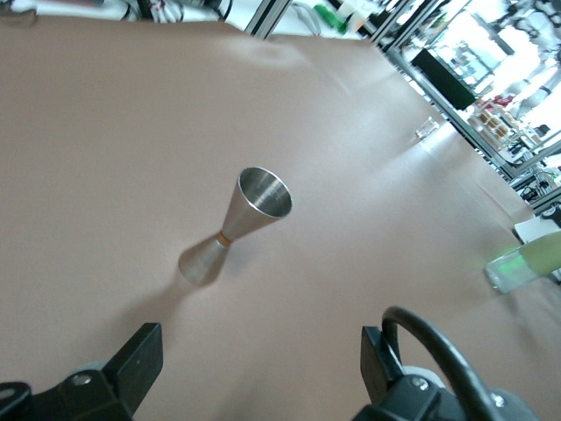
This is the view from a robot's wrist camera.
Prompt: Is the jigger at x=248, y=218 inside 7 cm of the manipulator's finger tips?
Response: No

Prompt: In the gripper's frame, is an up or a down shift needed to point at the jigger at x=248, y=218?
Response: Up

